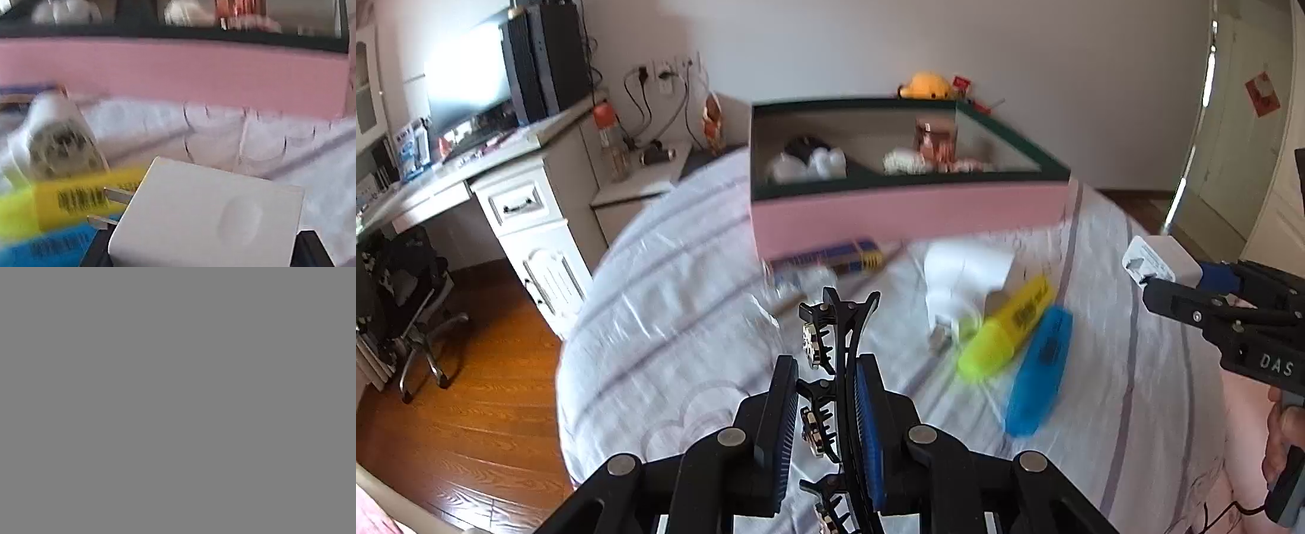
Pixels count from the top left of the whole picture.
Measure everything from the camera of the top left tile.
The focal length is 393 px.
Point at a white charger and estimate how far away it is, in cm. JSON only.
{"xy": [211, 236], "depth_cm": 10.4}
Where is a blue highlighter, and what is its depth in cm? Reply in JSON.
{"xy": [27, 265], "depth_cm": 15.8}
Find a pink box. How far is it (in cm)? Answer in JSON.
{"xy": [167, 69], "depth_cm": 25.2}
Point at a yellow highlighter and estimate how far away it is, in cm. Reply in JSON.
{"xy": [58, 205], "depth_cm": 18.6}
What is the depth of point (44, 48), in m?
0.268
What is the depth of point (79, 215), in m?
0.187
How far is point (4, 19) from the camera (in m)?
0.296
